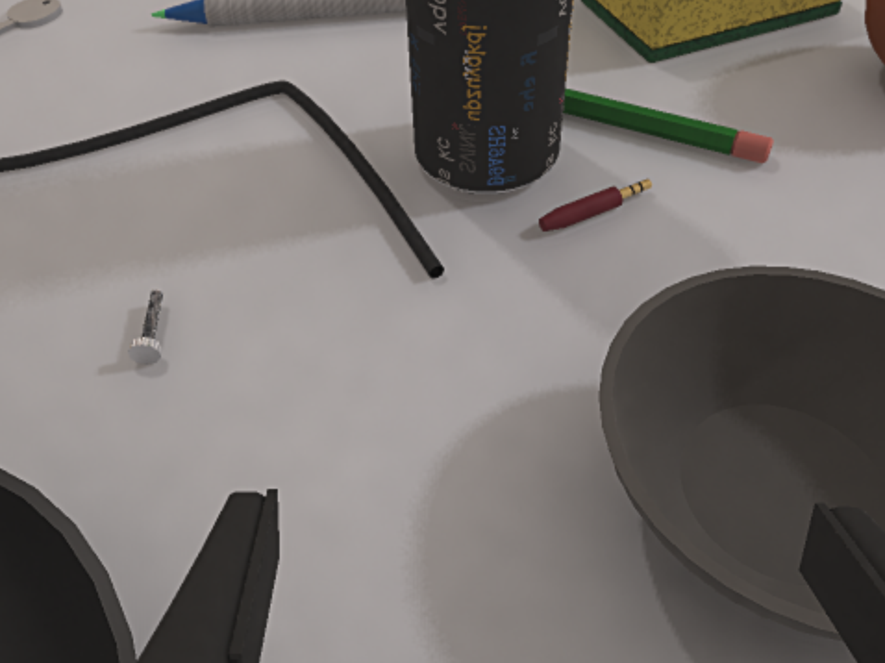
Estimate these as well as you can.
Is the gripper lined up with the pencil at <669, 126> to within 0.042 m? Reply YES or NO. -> NO.
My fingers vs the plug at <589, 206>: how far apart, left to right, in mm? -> Right: 45 mm.
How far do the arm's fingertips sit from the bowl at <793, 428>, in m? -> 0.136 m.
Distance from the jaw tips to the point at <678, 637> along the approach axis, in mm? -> 54 mm.
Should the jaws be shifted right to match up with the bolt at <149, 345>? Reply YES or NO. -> NO.
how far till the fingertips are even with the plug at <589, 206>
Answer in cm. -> 17.5 cm.
